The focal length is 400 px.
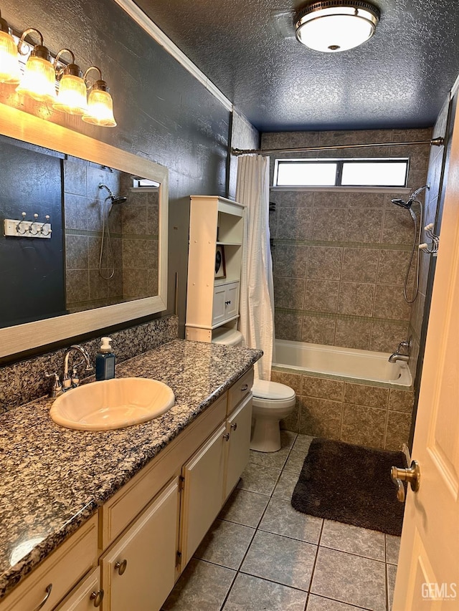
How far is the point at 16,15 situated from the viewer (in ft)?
4.29

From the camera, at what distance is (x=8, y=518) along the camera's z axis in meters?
0.87

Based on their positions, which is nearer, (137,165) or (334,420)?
(137,165)

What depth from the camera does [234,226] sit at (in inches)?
121

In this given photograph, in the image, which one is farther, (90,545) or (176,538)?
(176,538)

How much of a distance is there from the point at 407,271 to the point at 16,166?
3.27 meters

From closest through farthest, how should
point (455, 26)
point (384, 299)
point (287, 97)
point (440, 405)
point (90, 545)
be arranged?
point (440, 405), point (90, 545), point (455, 26), point (287, 97), point (384, 299)

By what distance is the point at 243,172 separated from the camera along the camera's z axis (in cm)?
320

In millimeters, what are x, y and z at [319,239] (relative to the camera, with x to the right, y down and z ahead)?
(868, -636, 3898)

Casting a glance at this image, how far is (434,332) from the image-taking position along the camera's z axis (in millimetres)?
942

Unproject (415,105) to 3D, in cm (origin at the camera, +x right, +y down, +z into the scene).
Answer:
(136, -146, 296)

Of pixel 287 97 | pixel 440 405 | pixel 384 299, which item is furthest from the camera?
pixel 384 299

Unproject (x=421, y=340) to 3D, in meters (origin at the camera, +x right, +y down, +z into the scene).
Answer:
(1.27, 0.23, 2.69)

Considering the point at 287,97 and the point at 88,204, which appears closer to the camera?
the point at 88,204

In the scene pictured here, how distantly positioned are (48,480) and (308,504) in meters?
1.71

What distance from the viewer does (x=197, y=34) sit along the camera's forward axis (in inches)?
82.5

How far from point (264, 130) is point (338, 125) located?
693 mm

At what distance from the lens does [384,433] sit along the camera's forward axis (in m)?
2.94

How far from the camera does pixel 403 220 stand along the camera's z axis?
11.9ft

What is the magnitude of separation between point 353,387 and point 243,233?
142cm

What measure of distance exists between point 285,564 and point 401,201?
2.80 meters

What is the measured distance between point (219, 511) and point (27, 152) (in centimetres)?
175

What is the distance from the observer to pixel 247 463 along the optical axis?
236 centimetres
